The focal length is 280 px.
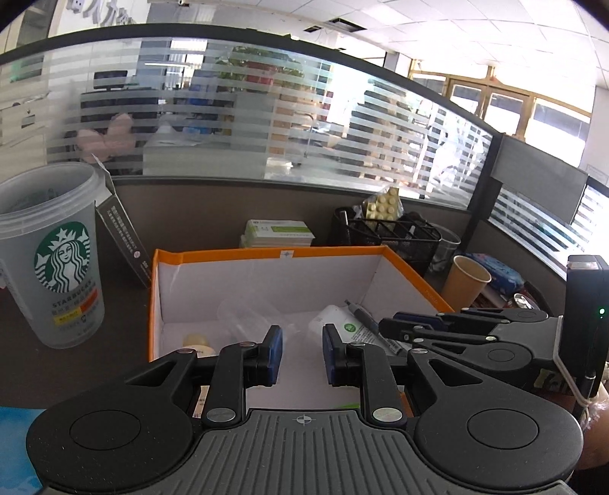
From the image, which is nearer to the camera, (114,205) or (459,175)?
(114,205)

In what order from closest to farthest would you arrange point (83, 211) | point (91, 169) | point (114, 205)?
point (83, 211) → point (91, 169) → point (114, 205)

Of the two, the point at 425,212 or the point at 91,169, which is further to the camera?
the point at 425,212

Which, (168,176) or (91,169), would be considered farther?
(168,176)

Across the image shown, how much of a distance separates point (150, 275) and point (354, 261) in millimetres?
270

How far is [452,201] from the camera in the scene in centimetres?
58.0

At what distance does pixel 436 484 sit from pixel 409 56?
601.2 centimetres

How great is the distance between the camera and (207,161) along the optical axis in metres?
0.37

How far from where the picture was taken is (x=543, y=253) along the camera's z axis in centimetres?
45.7

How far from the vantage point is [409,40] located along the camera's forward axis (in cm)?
334.5

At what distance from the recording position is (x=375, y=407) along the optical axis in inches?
2.50

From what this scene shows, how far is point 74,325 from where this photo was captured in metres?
0.23

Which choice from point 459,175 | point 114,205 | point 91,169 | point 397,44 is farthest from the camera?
point 397,44

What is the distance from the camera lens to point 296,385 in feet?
0.92

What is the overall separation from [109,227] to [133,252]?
2.04 inches

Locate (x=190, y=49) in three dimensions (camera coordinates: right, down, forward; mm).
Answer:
(-147, -274, 266)

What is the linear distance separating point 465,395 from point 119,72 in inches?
17.28

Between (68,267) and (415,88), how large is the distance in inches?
21.72

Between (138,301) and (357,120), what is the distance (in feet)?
1.37

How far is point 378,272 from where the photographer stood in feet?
1.27

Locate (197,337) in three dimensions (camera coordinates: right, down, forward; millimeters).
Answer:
(-109, 75, 266)

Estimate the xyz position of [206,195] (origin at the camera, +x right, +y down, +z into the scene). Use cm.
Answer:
(-14.3, -9.7, 38.6)

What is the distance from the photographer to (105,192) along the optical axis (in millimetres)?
243
